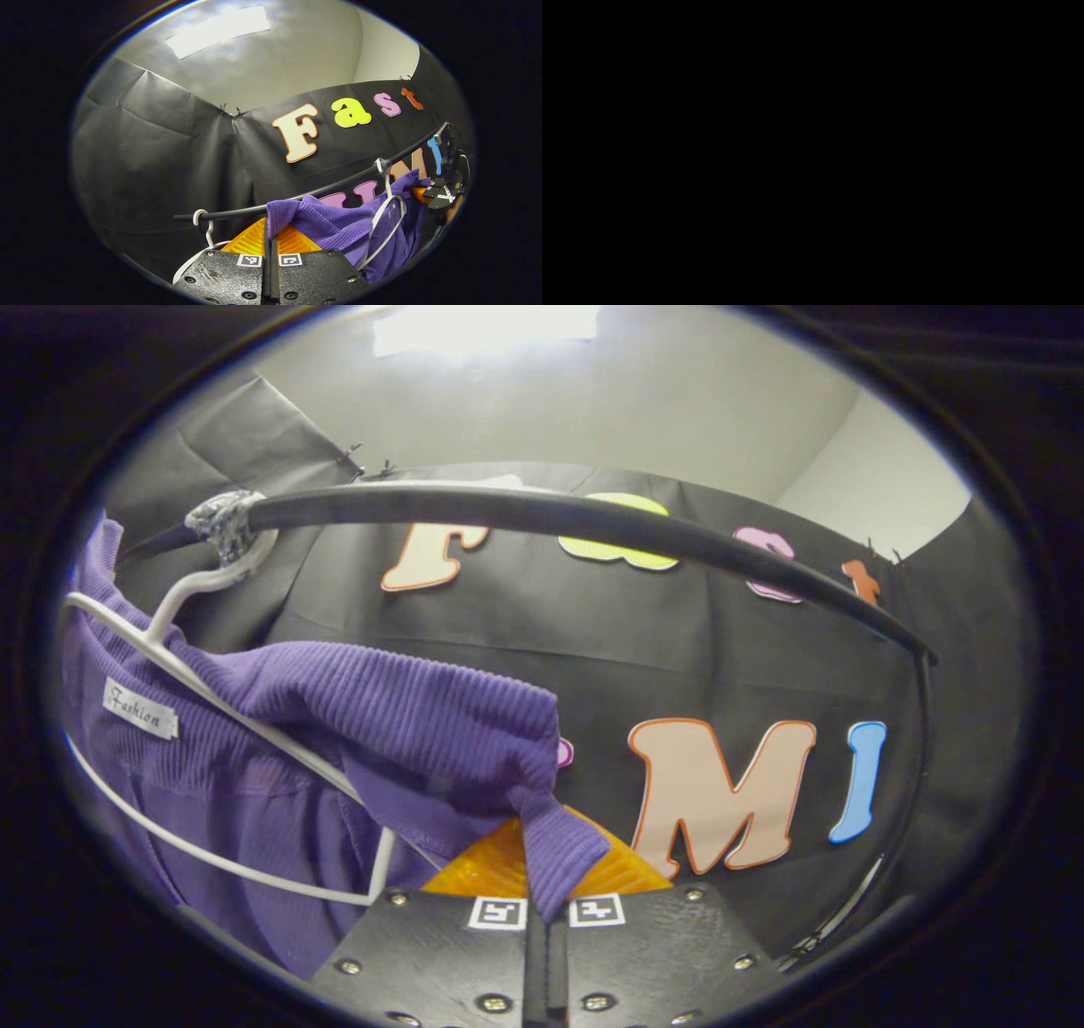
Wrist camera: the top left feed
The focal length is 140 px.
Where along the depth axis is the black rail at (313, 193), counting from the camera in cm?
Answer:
18.3
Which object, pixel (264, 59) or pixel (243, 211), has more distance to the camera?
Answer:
pixel (264, 59)
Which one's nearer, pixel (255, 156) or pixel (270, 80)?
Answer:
pixel (255, 156)
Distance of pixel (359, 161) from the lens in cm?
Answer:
53.7
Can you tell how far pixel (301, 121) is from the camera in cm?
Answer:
71.2
